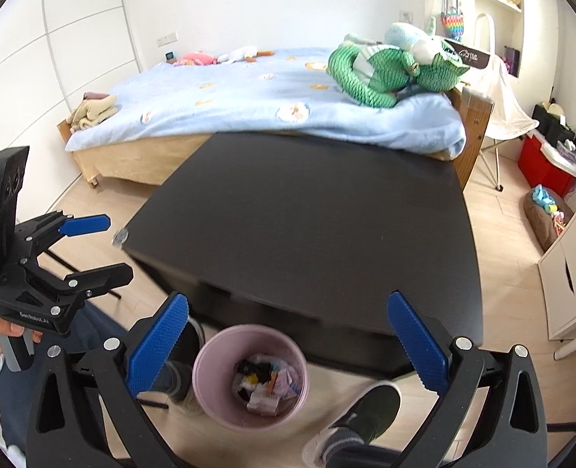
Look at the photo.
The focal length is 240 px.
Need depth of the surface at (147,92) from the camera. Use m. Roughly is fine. 1.02 meters.
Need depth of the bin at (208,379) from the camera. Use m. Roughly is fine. 0.40 meters.
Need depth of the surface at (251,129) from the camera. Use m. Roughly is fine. 0.55 meters.
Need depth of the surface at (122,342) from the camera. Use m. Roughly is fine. 0.06 meters.
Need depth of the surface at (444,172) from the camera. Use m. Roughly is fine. 0.40 meters.
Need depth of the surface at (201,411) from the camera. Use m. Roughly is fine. 0.46 meters.
